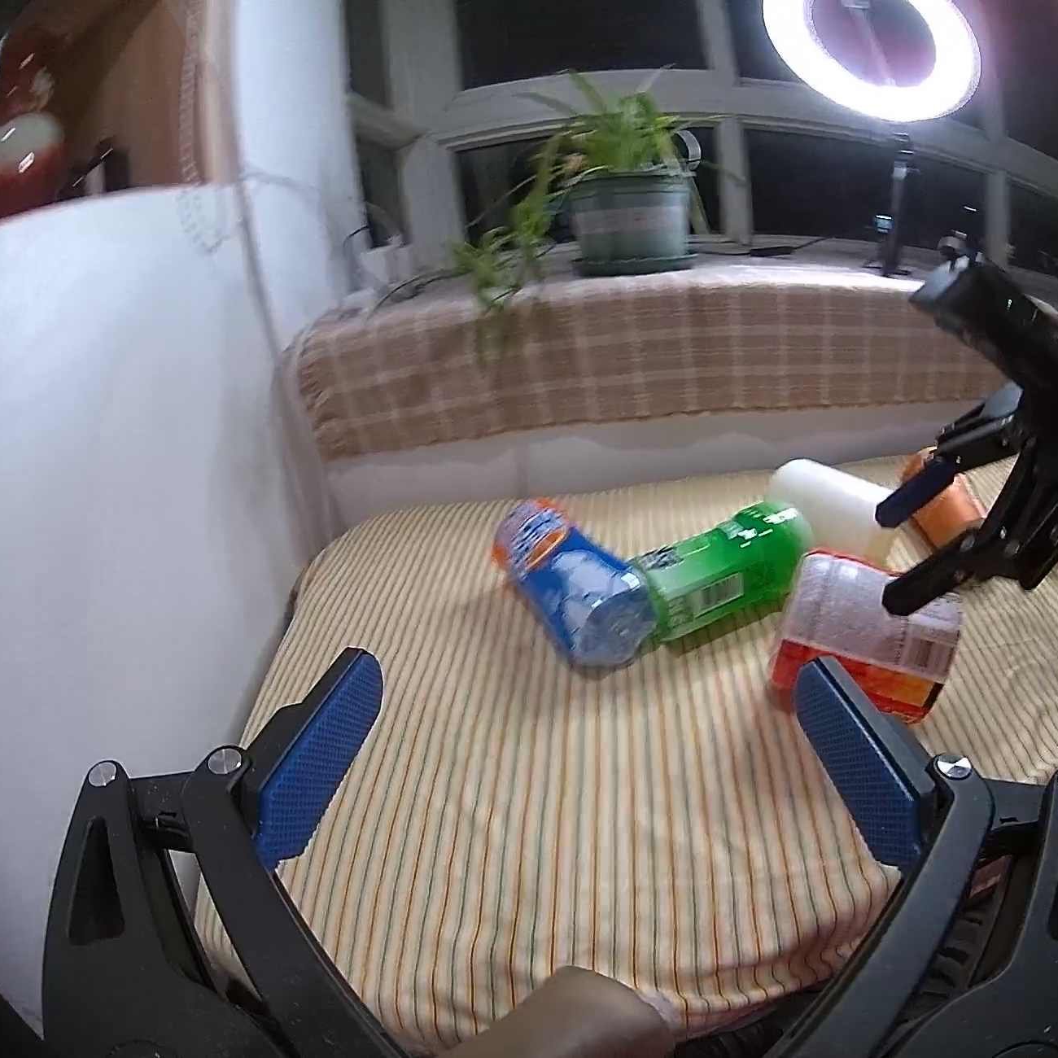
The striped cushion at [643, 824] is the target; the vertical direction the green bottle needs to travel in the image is down.
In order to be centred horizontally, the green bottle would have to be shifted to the left.
